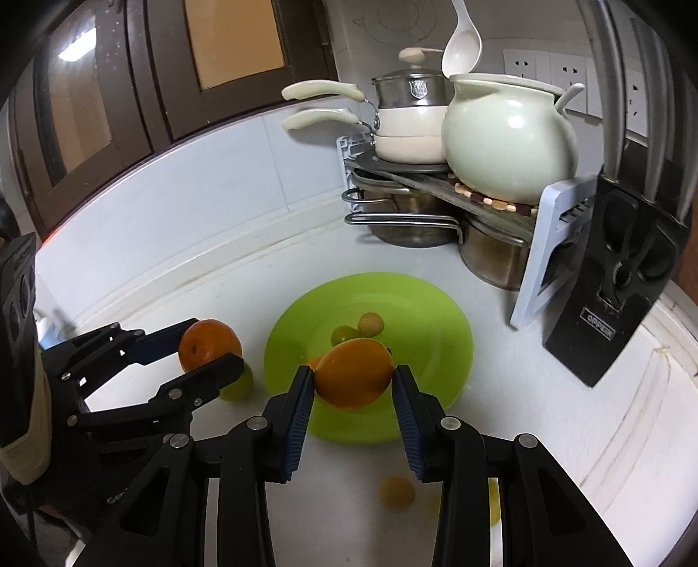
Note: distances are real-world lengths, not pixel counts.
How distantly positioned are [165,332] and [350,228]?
40.8 cm

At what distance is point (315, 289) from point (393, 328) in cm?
11.3

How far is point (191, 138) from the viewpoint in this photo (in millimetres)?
367

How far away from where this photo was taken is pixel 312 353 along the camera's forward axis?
287 mm

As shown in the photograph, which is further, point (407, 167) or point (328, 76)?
point (328, 76)

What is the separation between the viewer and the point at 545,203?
15.7 centimetres

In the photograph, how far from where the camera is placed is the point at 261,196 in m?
0.45

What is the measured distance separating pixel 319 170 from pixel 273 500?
51.5cm

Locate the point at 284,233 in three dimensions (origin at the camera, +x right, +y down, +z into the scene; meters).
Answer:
(-0.132, -0.128, 0.500)

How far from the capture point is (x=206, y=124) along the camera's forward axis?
14.66 inches

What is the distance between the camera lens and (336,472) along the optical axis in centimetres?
19.2

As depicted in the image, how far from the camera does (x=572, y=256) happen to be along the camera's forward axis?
11.04 inches

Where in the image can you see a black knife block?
(610, 288)

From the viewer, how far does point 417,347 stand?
27.1 cm

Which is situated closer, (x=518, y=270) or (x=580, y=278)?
(x=580, y=278)

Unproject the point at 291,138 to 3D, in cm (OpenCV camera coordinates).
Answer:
(-10.9, -28.9, 41.3)

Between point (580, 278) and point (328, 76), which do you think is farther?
point (328, 76)

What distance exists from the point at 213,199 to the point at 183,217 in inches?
2.59

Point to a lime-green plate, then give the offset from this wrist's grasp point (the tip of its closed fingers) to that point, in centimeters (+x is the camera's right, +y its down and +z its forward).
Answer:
[427,314], offset (8.3, -2.0, 16.6)
